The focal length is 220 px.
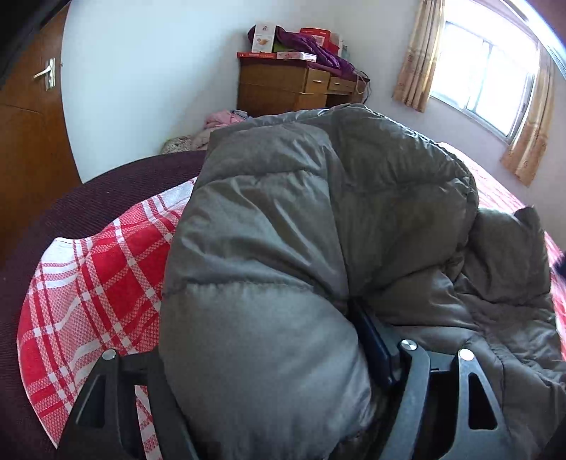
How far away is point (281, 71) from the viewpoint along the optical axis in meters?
1.034

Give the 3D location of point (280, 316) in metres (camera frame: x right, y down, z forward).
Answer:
(-0.002, 0.024, 0.070)

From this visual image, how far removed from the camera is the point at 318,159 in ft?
0.354

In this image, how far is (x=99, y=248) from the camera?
0.137 meters

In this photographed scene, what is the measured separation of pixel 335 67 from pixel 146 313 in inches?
64.87

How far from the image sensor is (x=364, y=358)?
77mm

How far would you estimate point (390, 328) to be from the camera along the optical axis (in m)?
0.080

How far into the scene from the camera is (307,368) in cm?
6.1

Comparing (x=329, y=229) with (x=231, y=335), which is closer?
(x=231, y=335)

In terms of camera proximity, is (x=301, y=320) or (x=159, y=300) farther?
(x=159, y=300)

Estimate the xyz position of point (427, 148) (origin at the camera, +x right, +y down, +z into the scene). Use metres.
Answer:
(0.093, -0.061, 0.109)

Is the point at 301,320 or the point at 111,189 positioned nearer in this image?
the point at 301,320

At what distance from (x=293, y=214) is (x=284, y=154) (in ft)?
0.111

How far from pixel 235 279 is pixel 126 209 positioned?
190mm

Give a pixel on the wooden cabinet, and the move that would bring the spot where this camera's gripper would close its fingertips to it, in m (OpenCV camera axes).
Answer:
(283,88), offset (-0.008, -1.000, 0.972)

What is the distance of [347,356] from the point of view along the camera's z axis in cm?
7.1

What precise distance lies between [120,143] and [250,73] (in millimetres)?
970

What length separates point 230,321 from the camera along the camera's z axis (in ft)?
0.208
